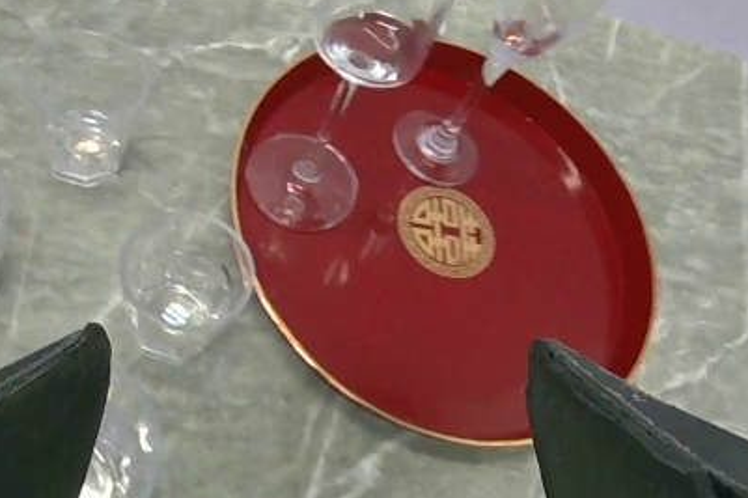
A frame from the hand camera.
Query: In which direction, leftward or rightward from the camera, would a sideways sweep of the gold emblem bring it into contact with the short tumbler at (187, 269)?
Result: Leftward
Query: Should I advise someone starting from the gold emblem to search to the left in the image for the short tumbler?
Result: Yes
